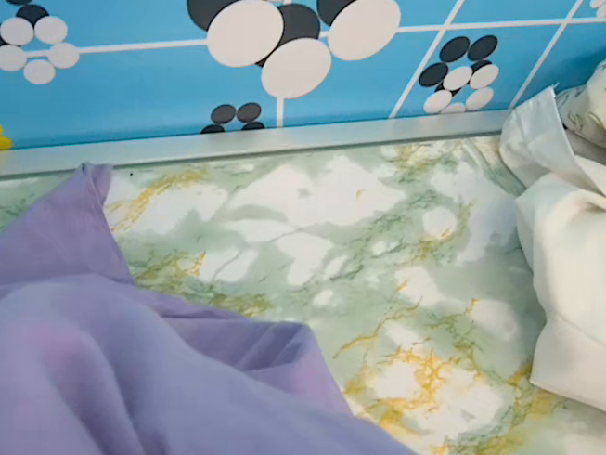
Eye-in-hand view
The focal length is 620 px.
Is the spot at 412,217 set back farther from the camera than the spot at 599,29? No
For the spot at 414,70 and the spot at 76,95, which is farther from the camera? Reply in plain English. The spot at 414,70, it's more distant.
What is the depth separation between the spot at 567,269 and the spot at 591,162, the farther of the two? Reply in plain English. It's 90 mm farther away.
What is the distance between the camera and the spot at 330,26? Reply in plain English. Around 459 mm.
